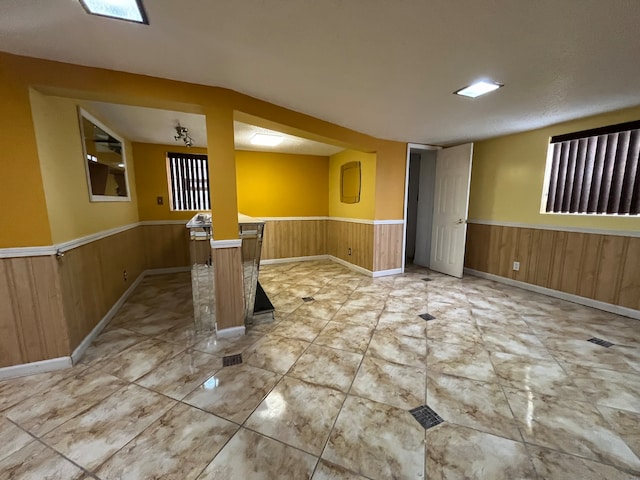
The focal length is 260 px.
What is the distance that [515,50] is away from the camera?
164cm

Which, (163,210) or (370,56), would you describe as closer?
(370,56)

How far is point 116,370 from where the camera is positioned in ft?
6.30

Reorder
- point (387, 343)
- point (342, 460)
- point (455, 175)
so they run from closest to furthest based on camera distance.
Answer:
1. point (342, 460)
2. point (387, 343)
3. point (455, 175)

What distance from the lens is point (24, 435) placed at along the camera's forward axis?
4.53ft

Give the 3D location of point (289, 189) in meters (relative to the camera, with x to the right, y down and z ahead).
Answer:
(-0.62, -1.02, 5.22)

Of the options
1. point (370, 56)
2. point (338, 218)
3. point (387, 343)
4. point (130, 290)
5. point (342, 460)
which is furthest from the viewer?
point (338, 218)

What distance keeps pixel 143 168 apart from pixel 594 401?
580cm

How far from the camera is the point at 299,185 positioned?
529cm

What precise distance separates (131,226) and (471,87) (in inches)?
177

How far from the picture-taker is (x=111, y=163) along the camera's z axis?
323 centimetres

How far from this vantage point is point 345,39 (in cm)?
153

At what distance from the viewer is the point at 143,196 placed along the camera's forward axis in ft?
14.1

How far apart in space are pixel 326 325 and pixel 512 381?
60.2 inches

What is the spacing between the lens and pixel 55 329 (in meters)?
1.90

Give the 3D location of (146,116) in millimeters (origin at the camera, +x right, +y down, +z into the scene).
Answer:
(-1987, -1414, 2949)

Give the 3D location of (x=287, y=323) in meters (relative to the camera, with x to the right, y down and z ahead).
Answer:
(-0.34, 0.87, 2.68)

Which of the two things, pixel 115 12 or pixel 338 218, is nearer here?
pixel 115 12

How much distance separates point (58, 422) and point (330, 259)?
4.52 m

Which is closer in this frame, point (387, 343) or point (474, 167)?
point (387, 343)

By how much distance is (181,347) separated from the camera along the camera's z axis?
2227 millimetres

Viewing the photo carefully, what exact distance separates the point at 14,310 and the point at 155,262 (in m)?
2.75

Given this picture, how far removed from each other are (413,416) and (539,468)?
569 mm
